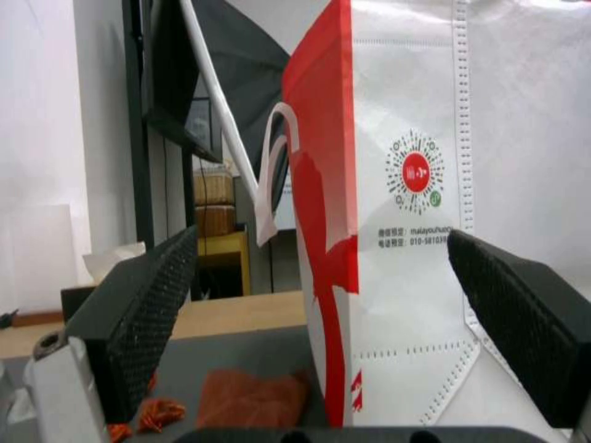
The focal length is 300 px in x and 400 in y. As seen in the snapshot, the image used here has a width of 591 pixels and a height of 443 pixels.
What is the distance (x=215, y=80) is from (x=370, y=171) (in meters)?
0.917

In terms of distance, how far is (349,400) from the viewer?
0.798 ft

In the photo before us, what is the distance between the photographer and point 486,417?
253 mm

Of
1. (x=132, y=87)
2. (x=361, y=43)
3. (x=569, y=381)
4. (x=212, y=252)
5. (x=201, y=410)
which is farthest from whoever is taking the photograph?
(x=212, y=252)

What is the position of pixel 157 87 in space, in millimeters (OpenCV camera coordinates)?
(-417, -310, 909)

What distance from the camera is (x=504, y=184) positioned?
0.240 metres

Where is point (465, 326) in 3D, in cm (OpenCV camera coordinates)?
(14.3, 6.5, 25.0)

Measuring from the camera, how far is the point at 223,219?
245.4 centimetres

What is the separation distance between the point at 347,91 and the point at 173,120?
3.145 ft

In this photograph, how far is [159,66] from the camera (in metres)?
0.923

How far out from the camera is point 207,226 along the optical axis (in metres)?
2.356

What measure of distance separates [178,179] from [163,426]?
111.2 centimetres

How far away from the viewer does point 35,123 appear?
880mm

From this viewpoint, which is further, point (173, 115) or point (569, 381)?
point (173, 115)

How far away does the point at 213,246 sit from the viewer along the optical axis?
7.546ft

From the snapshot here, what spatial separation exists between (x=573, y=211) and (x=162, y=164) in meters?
1.180

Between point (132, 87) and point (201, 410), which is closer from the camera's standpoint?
point (201, 410)

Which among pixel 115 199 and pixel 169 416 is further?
pixel 115 199

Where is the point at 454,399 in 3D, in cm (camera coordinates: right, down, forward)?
(13.4, 11.1, 25.0)

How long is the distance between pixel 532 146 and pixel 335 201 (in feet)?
0.525

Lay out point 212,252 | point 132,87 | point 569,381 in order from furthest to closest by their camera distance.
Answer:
1. point 212,252
2. point 132,87
3. point 569,381

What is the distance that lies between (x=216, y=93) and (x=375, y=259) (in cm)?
92.0

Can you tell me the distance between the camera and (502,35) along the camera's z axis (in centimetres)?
22.9
